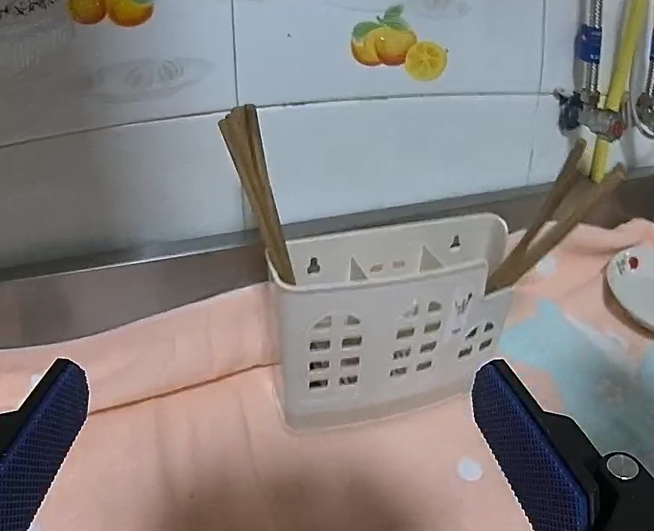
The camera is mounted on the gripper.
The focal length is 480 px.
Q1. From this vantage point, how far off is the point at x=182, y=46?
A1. Around 32.5 centimeters.

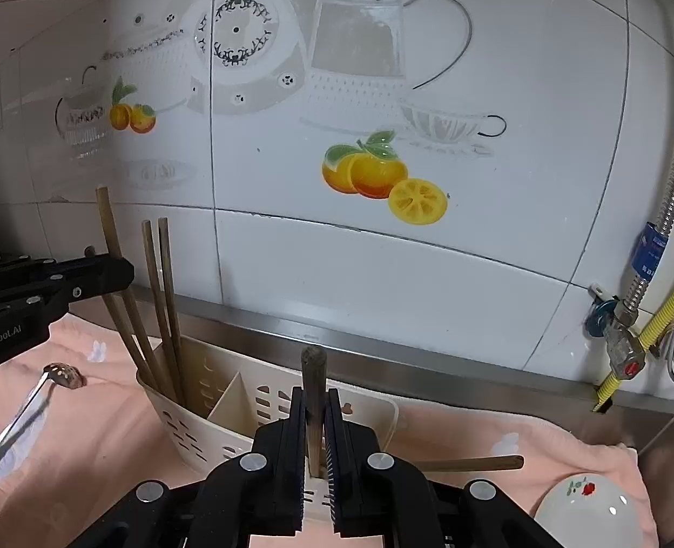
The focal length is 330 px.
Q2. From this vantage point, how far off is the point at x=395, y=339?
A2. Around 31.8 centimeters.

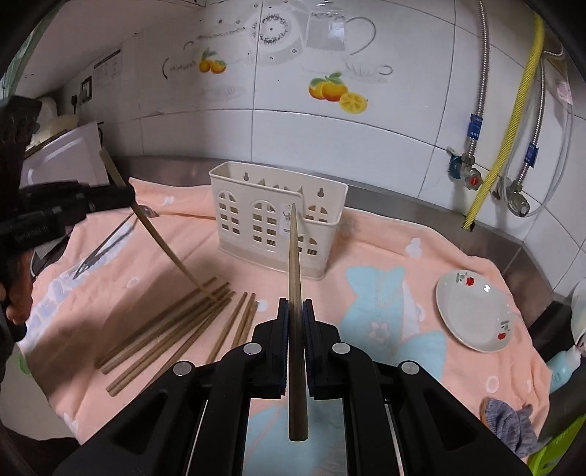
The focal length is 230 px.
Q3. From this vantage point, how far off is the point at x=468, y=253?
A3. Around 36.5 centimeters.

